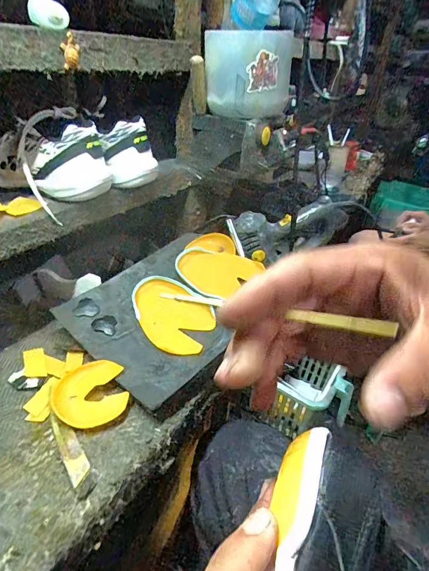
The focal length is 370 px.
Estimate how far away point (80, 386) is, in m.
0.445
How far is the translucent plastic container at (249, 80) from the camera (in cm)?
62.1
